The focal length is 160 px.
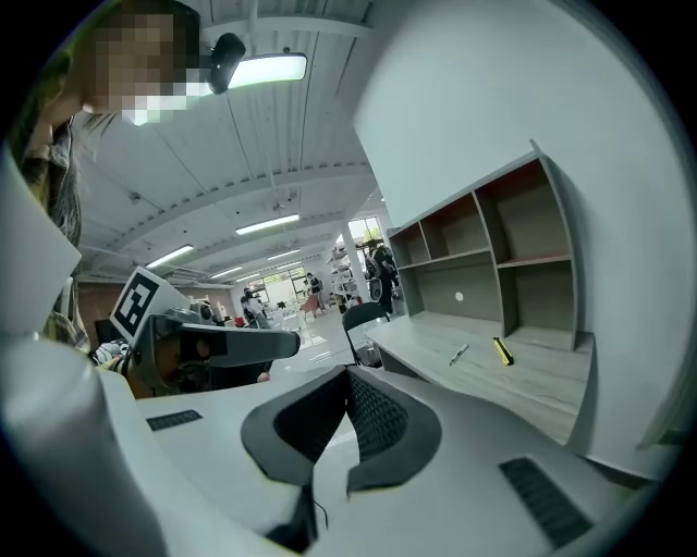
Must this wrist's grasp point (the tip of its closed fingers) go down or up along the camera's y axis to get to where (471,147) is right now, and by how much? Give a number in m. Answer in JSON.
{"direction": "up", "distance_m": 0.607}

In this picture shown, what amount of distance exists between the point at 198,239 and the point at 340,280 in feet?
11.86

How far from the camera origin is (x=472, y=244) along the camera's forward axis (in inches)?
25.21

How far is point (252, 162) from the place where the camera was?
1732mm

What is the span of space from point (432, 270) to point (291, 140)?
7.335 feet

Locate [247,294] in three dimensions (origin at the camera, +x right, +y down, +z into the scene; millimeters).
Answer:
(-2550, 318, 3755)

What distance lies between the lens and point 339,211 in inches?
169.12

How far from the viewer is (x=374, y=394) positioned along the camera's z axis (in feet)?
0.27

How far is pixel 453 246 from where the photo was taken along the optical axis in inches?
29.29

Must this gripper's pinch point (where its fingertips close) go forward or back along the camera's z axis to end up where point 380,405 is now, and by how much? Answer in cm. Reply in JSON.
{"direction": "back", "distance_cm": 3.0}

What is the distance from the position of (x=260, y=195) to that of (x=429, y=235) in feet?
9.47

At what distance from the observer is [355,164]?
2.59 meters

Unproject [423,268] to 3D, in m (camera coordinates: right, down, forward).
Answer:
(0.469, -0.086, 0.988)

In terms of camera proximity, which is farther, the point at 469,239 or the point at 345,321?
the point at 345,321

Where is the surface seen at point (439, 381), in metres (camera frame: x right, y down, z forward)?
(0.276, 0.306, 0.422)

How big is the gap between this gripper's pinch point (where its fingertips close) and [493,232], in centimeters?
67.0

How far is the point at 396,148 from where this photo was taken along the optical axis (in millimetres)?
844

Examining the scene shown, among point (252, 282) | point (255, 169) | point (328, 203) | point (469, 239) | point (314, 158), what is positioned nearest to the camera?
point (469, 239)

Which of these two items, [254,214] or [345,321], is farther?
[254,214]

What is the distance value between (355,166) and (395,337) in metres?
2.96

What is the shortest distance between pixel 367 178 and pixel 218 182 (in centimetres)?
269.2

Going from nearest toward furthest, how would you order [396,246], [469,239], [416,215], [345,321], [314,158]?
[469,239], [416,215], [396,246], [345,321], [314,158]

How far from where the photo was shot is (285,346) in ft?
0.45

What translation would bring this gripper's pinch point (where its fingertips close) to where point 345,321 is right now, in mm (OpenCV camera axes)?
(-25, 326, 1430)

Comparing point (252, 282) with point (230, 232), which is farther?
point (252, 282)

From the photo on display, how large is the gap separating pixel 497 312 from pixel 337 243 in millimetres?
4383

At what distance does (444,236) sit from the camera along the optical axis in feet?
2.56
